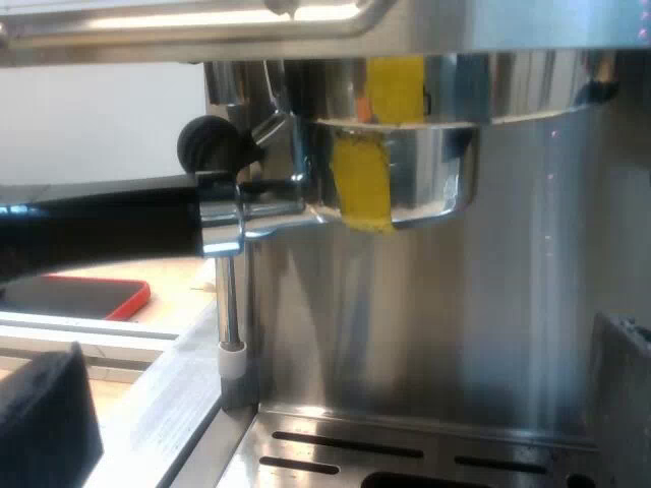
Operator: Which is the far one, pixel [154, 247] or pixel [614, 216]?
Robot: Pixel [614, 216]
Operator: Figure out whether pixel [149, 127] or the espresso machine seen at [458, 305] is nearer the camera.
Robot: The espresso machine seen at [458, 305]
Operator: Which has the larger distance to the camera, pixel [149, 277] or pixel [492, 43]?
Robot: Pixel [149, 277]
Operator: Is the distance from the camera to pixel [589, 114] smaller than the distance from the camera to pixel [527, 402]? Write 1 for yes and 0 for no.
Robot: 1
